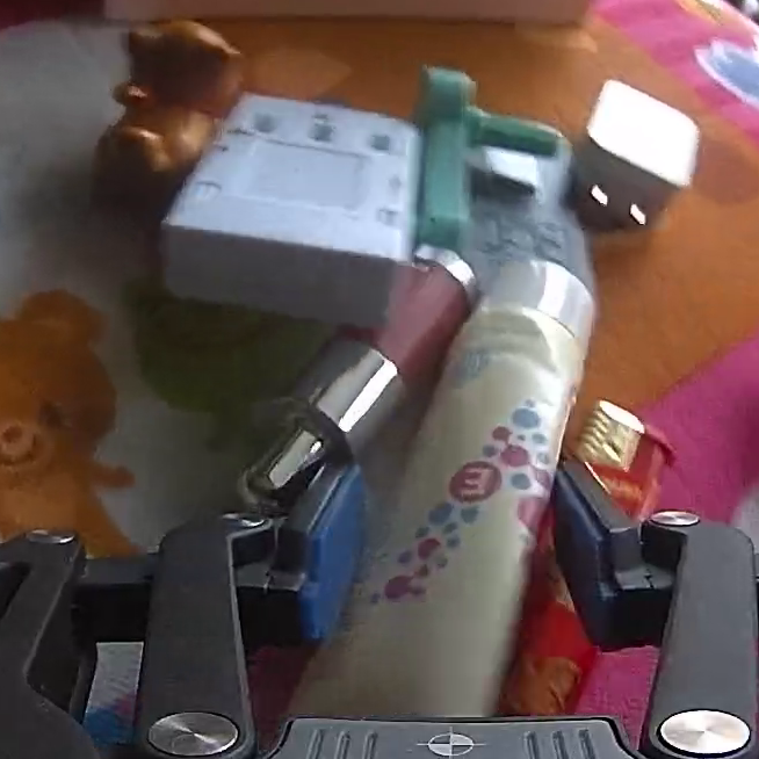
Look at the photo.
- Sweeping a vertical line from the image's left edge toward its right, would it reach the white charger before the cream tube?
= yes
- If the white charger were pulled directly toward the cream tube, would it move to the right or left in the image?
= right
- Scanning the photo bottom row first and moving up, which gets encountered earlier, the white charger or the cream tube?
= the cream tube
